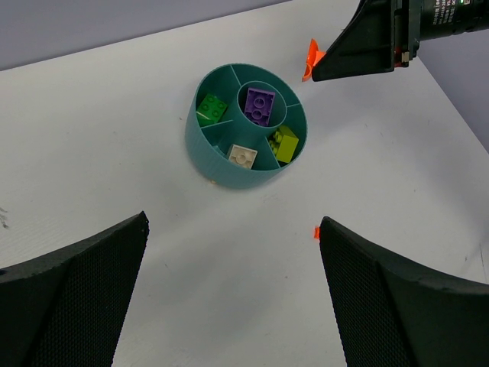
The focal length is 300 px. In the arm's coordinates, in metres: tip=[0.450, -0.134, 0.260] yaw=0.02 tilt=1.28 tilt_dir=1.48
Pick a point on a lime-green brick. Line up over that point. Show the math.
Lime-green brick: at (284, 141)
Spot straight below the gripper: (173, 268)
Error right in the picture ≈ 0.101 m
Error up in the picture ≈ 0.136 m
Picture right, in the arm's axes = (cos(yaw), sin(yaw)) = (cos(0.02), sin(0.02)) = (1.000, 0.020)
Picture up, in the arm's axes = (-sin(yaw), cos(yaw)) = (-0.020, 1.000)
Move = error right × picture right + error up × picture up = 0.101 × (1.000, 0.020) + 0.136 × (-0.020, 1.000) = (0.098, 0.138) m
New position = tip + move = (0.450, -0.134) + (0.098, 0.138) = (0.548, 0.004) m
Length of the move = √(0.098² + 0.138²) = 0.169 m
Already lined up (within 0.02 m)? 0.169 ≥ 0.02, so no
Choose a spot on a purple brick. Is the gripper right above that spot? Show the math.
Purple brick: at (258, 99)
Spot straight below the gripper: (173, 268)
Error right in the picture ≈ 0.070 m
Error up in the picture ≈ 0.187 m
Picture right, in the arm's axes = (cos(yaw), sin(yaw)) = (cos(0.02), sin(0.02)) = (1.000, 0.020)
Picture up, in the arm's axes = (-sin(yaw), cos(yaw)) = (-0.020, 1.000)
Move = error right × picture right + error up × picture up = 0.070 × (1.000, 0.020) + 0.187 × (-0.020, 1.000) = (0.066, 0.188) m
New position = tip + move = (0.450, -0.134) + (0.066, 0.188) = (0.516, 0.054) m
Length of the move = √(0.066² + 0.188²) = 0.199 m
Lined up (within 0.02 m)? 0.199 ≥ 0.02, so no
